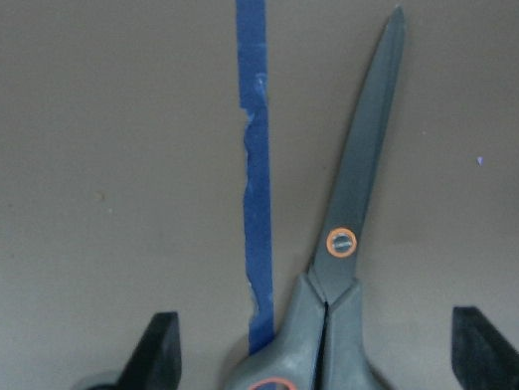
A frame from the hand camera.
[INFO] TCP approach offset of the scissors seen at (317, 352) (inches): 0.3
